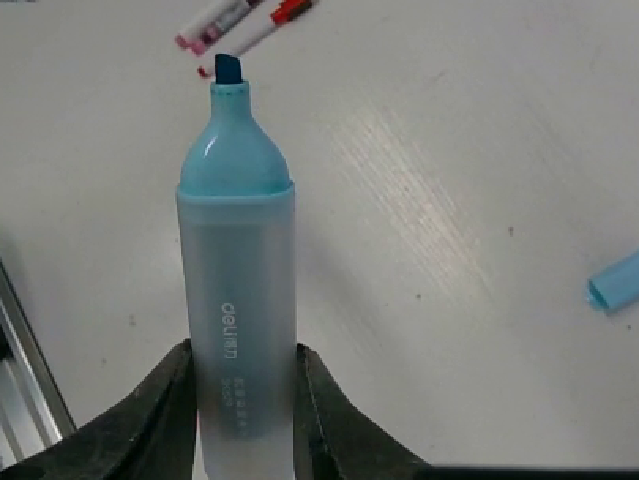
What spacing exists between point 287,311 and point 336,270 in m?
0.32

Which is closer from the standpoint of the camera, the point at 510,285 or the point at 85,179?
the point at 510,285

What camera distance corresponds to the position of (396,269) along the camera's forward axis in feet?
1.46

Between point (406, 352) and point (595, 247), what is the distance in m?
0.14

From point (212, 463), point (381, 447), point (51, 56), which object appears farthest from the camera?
point (51, 56)

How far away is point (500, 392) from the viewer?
0.41m

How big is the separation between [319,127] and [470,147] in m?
0.11

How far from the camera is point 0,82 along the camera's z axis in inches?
22.26

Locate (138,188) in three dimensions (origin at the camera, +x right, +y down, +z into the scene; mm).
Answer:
(-151, -42, 508)

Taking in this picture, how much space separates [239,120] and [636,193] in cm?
37.9

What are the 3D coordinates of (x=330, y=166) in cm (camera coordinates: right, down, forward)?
(0.7, -5.4, 47.4)

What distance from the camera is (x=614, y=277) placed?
400 millimetres

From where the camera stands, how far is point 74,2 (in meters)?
0.56

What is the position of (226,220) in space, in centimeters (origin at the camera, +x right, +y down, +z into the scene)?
(-1.8, -0.4, 11.7)

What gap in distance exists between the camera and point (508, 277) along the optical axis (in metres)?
0.43

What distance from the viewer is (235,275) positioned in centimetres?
12.3

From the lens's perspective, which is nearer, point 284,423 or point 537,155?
point 284,423

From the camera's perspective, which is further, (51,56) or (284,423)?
(51,56)

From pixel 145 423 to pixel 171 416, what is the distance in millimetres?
11

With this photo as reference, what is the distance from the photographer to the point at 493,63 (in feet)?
1.52

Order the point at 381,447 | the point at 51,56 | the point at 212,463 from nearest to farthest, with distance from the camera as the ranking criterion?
1. the point at 381,447
2. the point at 212,463
3. the point at 51,56

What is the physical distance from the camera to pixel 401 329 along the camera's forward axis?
436 mm

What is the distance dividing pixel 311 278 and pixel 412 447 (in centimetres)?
13.8
